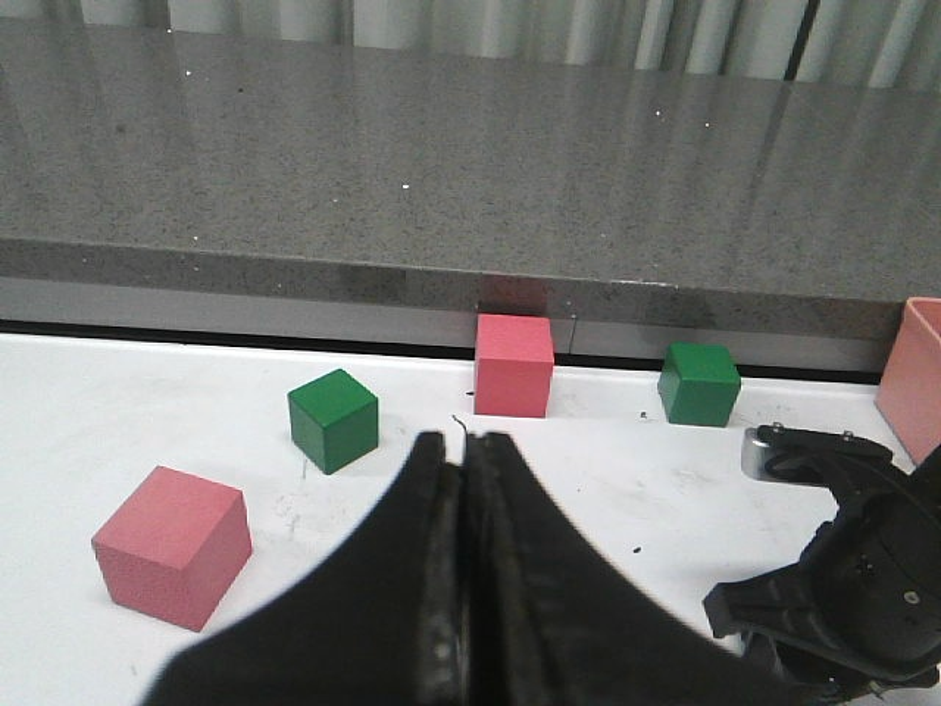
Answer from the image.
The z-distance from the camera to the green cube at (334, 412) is 0.510m.
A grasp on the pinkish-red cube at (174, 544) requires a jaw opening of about 0.079m.
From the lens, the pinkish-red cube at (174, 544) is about 0.401m away.
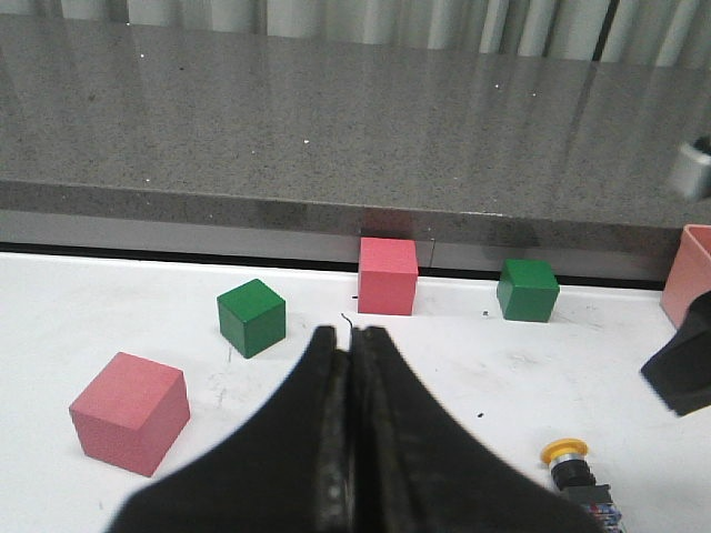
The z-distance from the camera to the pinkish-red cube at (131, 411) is 0.403m.
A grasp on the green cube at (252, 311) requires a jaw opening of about 0.070m.
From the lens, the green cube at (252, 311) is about 0.513m away.
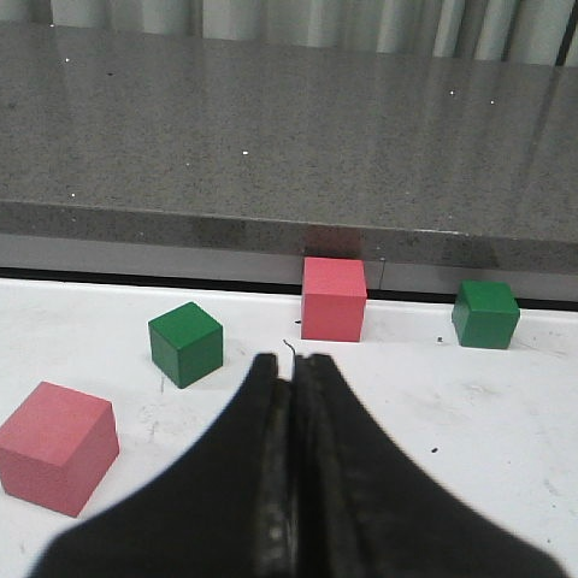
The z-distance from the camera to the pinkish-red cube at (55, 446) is 0.403m.
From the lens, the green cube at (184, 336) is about 0.513m away.
